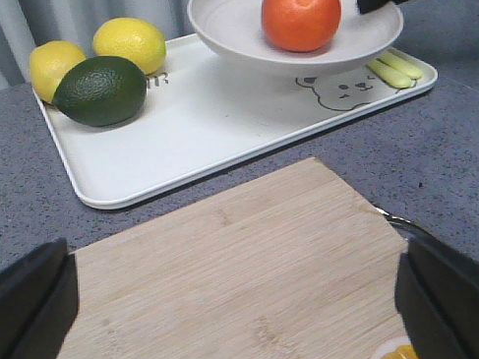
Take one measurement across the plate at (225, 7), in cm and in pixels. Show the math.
Actual size: about 18.9 cm
Edge pixels: (191, 22), (402, 22)
Apparent size = 402 - 191 = 211 px
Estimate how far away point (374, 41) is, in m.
0.45
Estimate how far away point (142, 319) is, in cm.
28.3
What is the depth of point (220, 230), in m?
0.34
